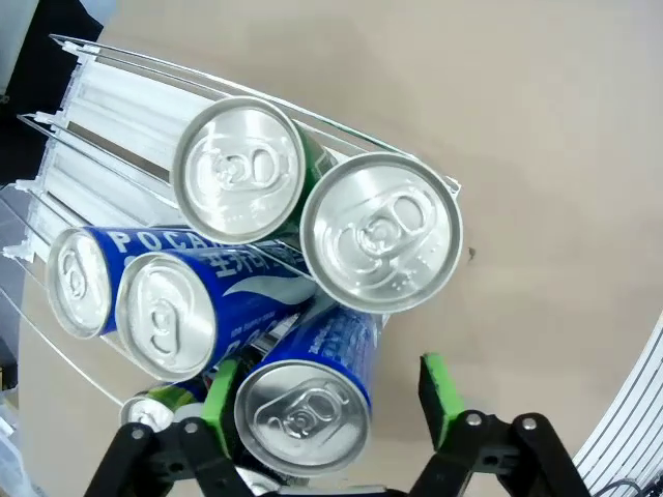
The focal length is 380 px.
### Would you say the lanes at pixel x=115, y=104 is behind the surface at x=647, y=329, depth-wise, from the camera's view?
yes

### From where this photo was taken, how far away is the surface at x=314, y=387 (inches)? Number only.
4.6

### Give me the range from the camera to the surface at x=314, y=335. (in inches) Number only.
5.9

